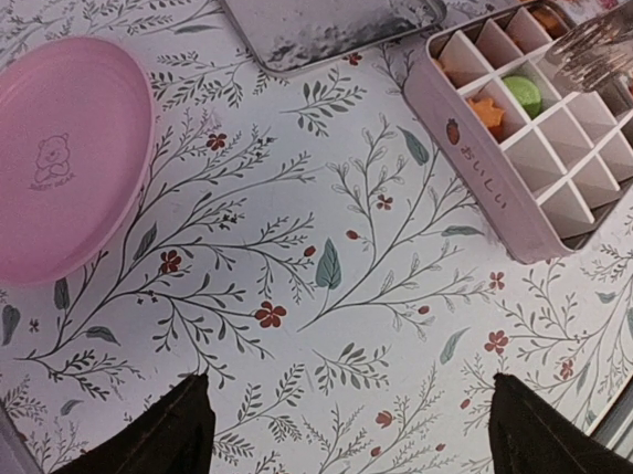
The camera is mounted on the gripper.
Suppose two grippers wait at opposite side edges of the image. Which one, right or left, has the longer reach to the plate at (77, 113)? right
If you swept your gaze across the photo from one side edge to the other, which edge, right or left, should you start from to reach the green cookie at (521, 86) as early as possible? right
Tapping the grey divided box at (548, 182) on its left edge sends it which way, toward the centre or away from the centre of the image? away from the centre
